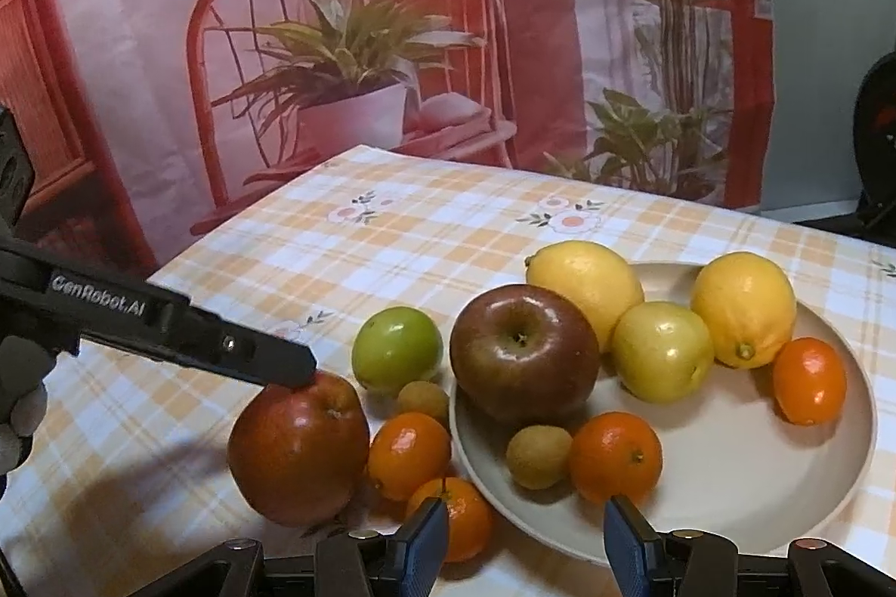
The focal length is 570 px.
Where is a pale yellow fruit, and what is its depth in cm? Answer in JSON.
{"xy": [743, 296], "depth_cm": 24.5}
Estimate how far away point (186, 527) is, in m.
0.242
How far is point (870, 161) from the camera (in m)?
1.120
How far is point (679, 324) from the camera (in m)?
0.241
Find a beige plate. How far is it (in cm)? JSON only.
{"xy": [760, 481], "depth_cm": 22.6}
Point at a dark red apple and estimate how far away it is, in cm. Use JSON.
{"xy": [524, 351], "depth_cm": 22.6}
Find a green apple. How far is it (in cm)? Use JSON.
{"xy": [663, 354], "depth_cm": 23.9}
